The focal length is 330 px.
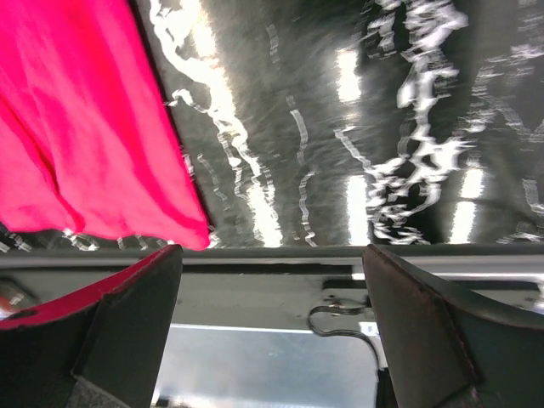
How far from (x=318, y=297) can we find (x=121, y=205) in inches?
8.63

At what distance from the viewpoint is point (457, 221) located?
10.32 inches

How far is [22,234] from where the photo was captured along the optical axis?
14.36 inches

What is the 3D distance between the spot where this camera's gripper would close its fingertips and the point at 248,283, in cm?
22.7

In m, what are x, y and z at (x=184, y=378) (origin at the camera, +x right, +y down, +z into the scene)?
(-0.175, 0.331, 0.638)

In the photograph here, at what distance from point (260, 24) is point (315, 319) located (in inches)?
11.80

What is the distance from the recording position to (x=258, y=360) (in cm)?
51.7

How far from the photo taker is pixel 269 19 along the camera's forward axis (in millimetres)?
179

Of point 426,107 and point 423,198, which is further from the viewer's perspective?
point 423,198

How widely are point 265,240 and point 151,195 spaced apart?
109 millimetres

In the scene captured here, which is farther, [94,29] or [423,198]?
[423,198]

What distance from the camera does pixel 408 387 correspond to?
10.1 centimetres

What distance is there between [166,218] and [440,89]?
0.226m

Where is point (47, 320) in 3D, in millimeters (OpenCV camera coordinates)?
(-46, 23, 67)

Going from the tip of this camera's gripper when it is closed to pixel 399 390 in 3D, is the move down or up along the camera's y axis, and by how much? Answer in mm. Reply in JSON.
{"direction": "down", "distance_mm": 41}

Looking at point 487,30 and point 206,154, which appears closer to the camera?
point 487,30

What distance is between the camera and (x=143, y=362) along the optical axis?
105 millimetres

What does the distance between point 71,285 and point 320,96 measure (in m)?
0.406

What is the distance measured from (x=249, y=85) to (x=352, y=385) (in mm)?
515

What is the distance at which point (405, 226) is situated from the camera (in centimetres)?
27.5

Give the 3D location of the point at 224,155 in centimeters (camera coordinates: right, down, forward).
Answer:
(-3.8, -3.9, 24.9)

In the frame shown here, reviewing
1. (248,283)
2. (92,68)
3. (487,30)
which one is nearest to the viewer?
(487,30)

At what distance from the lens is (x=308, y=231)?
29.6cm

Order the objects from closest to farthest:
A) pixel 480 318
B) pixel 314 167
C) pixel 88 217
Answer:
pixel 480 318 → pixel 314 167 → pixel 88 217

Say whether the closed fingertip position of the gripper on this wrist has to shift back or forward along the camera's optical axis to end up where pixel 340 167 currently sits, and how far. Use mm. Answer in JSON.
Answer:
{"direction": "forward", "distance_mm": 92}

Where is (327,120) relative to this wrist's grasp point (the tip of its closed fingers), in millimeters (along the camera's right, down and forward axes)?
(36, -76, 68)

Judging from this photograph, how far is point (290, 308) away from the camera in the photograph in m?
0.388
